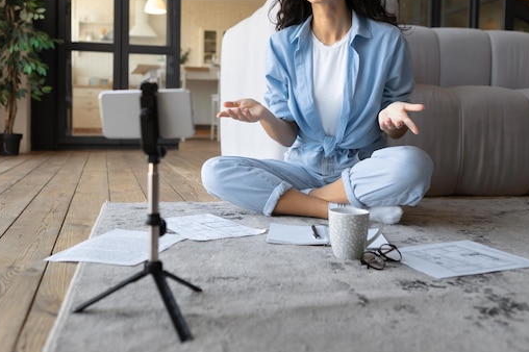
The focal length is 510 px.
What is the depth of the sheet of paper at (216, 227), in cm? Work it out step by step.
Edges: (181, 236), (265, 228)
Physical size ~ 23.3 cm
Size in pixels = sqrt((265 - 181)**2 + (236 - 228)**2) = 84 px
Distance from the camera = focal length * physical size / size in pixels = 510 * 23.3 / 84 = 141.5 cm
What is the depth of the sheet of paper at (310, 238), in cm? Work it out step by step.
Edges: (267, 232), (386, 239)
Physical size ~ 30.9 cm
Size in pixels = sqrt((386 - 267)**2 + (239 - 232)**2) = 119 px
Distance from the camera = focal length * physical size / size in pixels = 510 * 30.9 / 119 = 132.4 cm
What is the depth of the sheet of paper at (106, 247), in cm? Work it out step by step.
Edges: (45, 259), (183, 238)
Physical size ~ 32.3 cm
Size in pixels = sqrt((183 - 45)**2 + (259 - 238)**2) = 140 px
Distance from the camera = focal length * physical size / size in pixels = 510 * 32.3 / 140 = 117.7 cm
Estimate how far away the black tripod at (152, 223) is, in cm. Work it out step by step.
Edges: (143, 81), (84, 310)
Physical size ~ 36.4 cm
Size in pixels = sqrt((143 - 84)**2 + (310 - 81)**2) = 236 px
Distance from the camera = focal length * physical size / size in pixels = 510 * 36.4 / 236 = 78.7 cm
